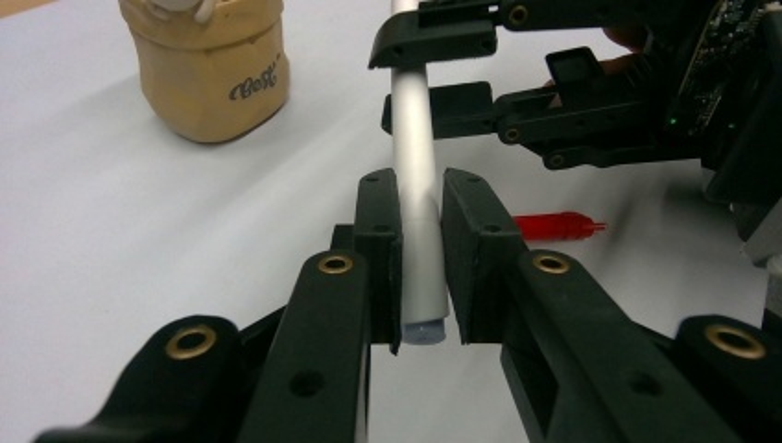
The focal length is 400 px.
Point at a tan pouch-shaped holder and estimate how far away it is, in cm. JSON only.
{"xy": [213, 63], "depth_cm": 19.8}
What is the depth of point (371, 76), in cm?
29.1
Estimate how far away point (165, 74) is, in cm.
20.3
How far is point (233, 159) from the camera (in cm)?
23.3
